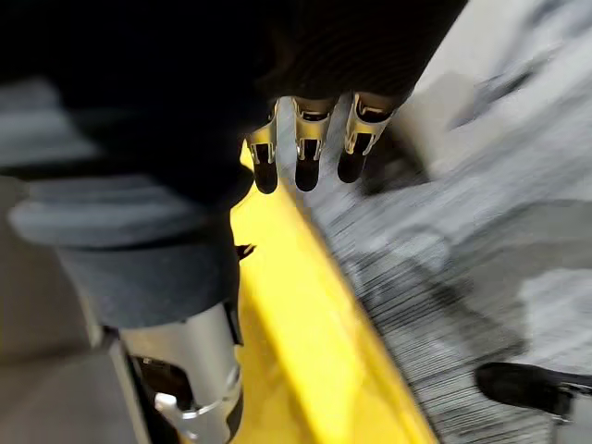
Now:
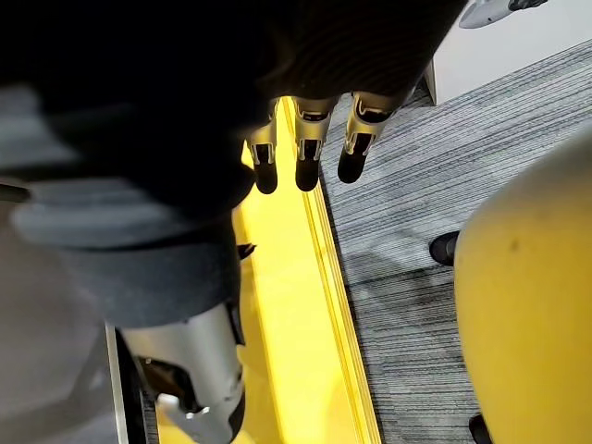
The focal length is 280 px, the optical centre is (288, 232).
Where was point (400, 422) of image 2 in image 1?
out of view
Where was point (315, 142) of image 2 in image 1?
on the gripper
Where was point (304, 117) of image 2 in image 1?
on the gripper
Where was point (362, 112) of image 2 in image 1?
on the gripper
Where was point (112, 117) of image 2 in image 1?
on the gripper
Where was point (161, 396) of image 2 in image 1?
on the gripper
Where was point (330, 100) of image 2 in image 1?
on the gripper
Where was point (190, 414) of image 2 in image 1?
on the gripper
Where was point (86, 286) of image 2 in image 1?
on the gripper
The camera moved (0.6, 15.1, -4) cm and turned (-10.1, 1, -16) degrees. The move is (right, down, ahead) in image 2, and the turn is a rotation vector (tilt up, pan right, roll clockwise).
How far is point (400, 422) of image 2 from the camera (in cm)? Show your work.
Match in image 1: out of view, so can't triangulate
Estimated depth ≈ 56.8 cm
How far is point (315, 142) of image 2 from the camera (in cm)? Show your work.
Match in image 1: it moves with the camera, so can't triangulate
Estimated depth ≈ 13.2 cm
